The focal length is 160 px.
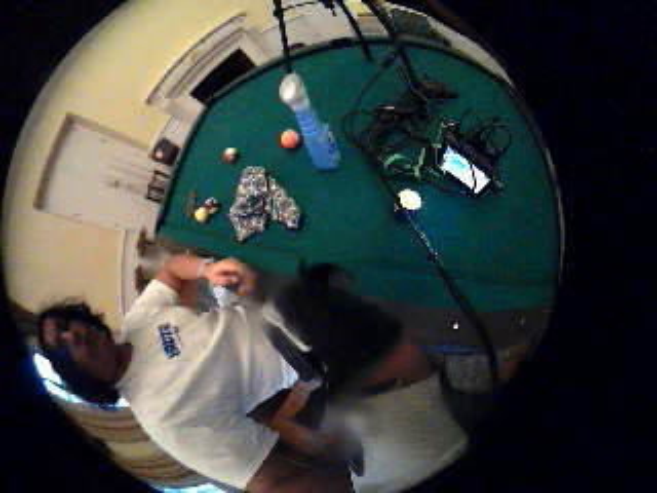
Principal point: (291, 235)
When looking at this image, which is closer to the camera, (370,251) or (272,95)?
(370,251)

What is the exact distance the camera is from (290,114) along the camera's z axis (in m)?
0.516

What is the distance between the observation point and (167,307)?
0.414 metres

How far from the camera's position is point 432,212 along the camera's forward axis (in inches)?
10.21

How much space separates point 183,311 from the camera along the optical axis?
0.430 m

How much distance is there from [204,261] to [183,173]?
81.3 centimetres

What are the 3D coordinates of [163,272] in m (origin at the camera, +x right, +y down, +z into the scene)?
(-0.501, 0.143, 0.504)

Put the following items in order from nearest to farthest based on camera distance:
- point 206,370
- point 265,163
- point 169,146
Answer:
point 206,370 → point 265,163 → point 169,146

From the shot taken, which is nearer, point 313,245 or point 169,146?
point 313,245

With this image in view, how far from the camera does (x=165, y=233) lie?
0.760m

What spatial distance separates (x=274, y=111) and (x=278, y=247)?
1.908 feet

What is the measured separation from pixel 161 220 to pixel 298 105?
1121 mm

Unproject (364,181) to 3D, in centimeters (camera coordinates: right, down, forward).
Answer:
(17.3, -12.8, 34.6)

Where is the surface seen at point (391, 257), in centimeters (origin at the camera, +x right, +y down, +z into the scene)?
(20.4, 4.5, 29.1)

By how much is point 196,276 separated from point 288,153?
1.626 ft

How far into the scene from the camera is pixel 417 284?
229 millimetres

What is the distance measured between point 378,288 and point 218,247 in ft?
1.515

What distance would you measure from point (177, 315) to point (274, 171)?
21.88 inches

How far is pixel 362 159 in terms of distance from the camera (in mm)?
356

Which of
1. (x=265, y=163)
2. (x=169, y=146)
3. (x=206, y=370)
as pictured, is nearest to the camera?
(x=206, y=370)

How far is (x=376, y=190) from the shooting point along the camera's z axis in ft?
1.077

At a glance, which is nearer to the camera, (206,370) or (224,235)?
(206,370)

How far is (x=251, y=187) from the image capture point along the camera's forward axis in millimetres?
418
